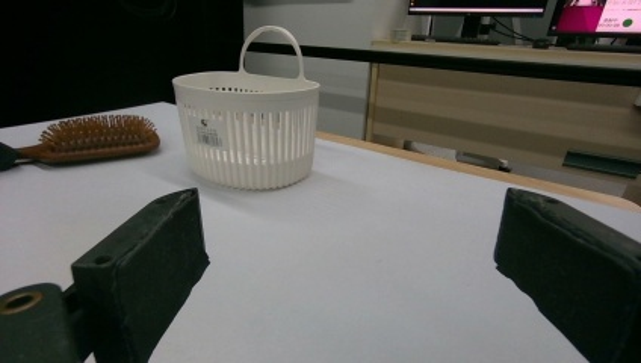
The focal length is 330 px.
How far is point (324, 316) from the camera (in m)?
0.192
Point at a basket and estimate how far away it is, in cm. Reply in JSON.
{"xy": [247, 129], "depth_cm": 30.8}
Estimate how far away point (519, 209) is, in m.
0.085
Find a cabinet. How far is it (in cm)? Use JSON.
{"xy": [490, 106], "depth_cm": 128.5}
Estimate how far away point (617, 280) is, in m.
0.061
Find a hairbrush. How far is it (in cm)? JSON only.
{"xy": [94, 139], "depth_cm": 39.8}
